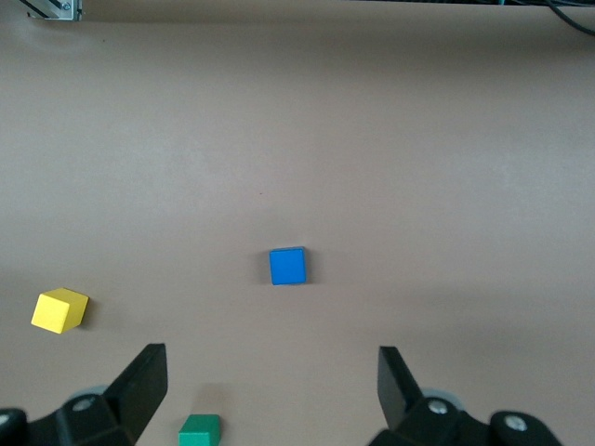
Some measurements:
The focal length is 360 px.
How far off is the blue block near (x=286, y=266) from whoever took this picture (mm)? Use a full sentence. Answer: The blue block near (x=286, y=266) sits 525 mm from the camera.
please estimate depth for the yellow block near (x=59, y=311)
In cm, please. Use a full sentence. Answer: The depth of the yellow block near (x=59, y=311) is 54.1 cm.
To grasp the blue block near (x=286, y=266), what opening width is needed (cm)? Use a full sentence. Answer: From the image, the width of the blue block near (x=286, y=266) is estimated at 5.3 cm.
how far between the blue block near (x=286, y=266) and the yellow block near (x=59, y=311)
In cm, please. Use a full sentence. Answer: The blue block near (x=286, y=266) and the yellow block near (x=59, y=311) sit about 35.4 cm from each other.
